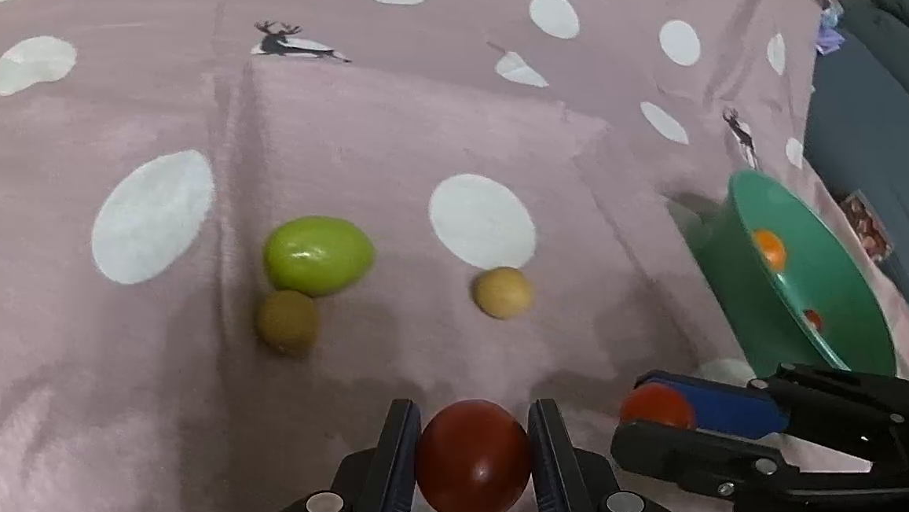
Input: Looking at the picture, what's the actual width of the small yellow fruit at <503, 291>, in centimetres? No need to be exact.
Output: Roughly 3 centimetres.
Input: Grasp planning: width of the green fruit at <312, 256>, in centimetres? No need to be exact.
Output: Roughly 3 centimetres.
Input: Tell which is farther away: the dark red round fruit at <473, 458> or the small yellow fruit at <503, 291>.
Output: The small yellow fruit.
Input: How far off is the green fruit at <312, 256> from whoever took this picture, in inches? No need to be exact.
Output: Roughly 7 inches.
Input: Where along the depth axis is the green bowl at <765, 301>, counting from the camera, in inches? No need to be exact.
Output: Roughly 10 inches.
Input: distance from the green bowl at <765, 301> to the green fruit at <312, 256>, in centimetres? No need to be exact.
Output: Roughly 24 centimetres.
